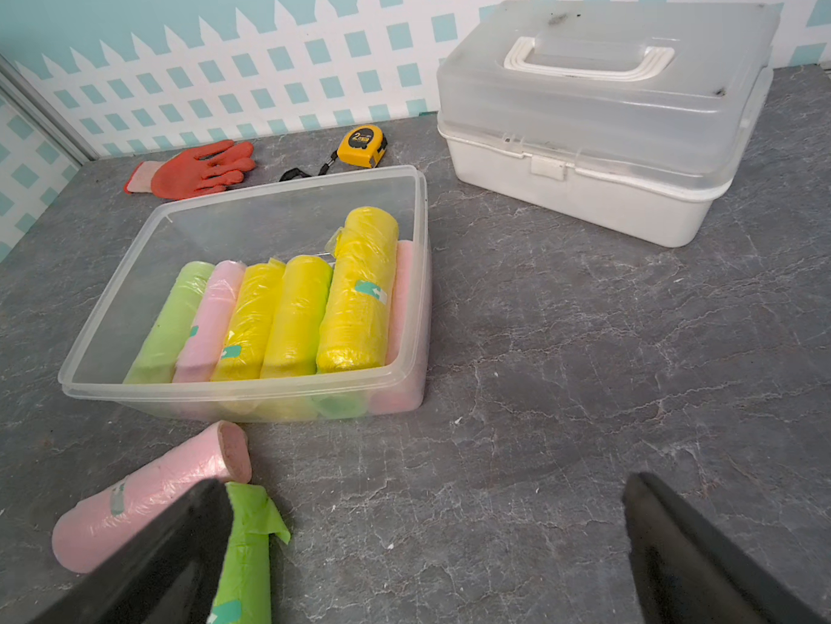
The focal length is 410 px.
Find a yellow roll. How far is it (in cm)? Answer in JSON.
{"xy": [352, 331], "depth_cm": 28.8}
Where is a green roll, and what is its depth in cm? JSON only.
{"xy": [154, 364], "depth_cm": 37.4}
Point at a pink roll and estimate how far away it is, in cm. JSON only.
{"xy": [106, 518], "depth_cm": 30.2}
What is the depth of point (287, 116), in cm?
66.8
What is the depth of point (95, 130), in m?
0.745
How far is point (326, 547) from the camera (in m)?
0.301
